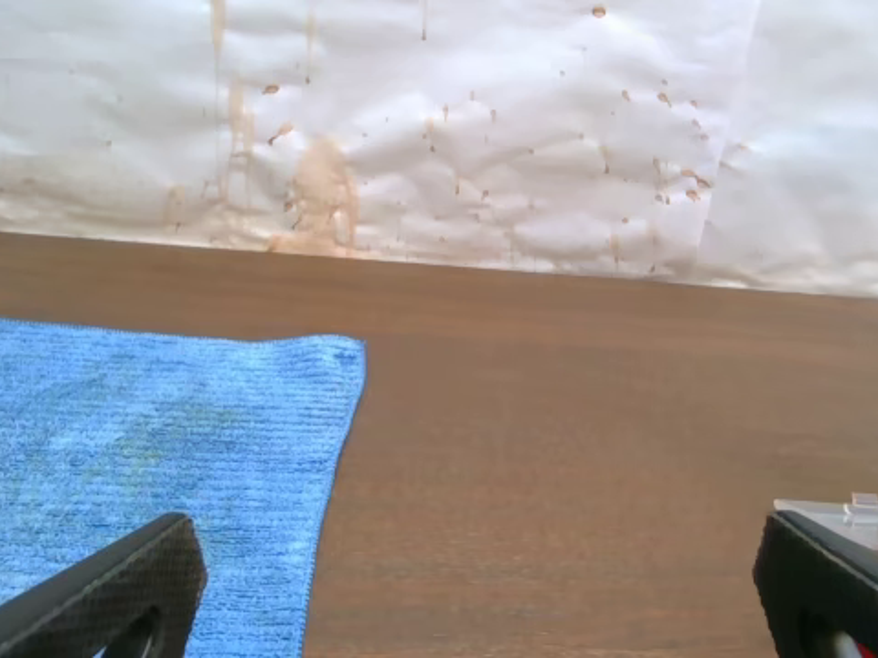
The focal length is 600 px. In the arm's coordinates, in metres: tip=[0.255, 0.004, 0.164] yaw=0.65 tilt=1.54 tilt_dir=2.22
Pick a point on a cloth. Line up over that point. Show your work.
Cloth: at (77, 430)
Spot straight below the gripper: below the picture
Gap right in the picture ~ -0.225 m
Gap up in the picture ~ 0.191 m
Picture right, in the arm's axes = (cos(yaw), sin(yaw)) = (cos(0.65), sin(0.65)) = (0.796, 0.605)
Picture up, in the arm's axes = (-sin(yaw), cos(yaw)) = (-0.605, 0.796)
Move = gap right * picture right + gap up * picture up = -0.225 * (0.796, 0.605) + 0.191 * (-0.605, 0.796) = (-0.295, 0.016) m
Goal = tip + move = (0.255, 0.004) + (-0.295, 0.016) = (-0.040, 0.020) m
Distance to move = sqrt((-0.295)**2 + 0.016**2) = 0.295 m
Already lined up (within 0.02 m)? 0.295 >= 0.02, so no
